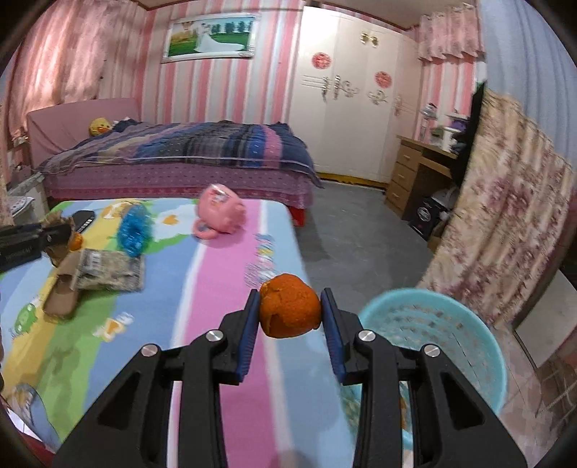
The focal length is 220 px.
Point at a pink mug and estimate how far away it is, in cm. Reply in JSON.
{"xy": [221, 212], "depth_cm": 35.9}
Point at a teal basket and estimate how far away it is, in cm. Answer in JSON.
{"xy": [411, 319], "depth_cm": 30.6}
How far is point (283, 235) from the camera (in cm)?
41.1
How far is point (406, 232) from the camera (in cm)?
167.0
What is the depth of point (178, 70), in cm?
211.6
